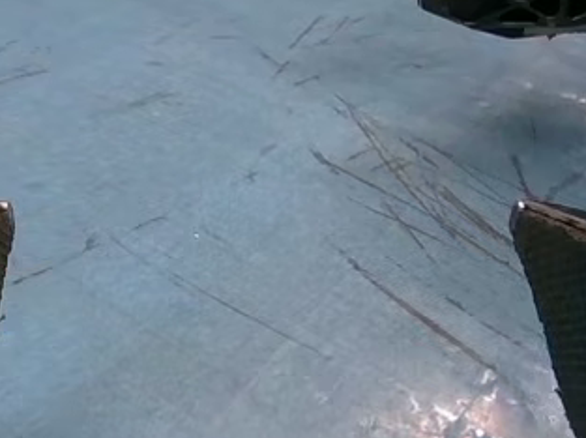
[INFO] further back: the point at (519, 27) or the point at (386, 322): the point at (519, 27)
[INFO] depth reading for the point at (306, 25): 319 millimetres
[INFO] shallower of the point at (300, 130) and the point at (25, 193): the point at (25, 193)
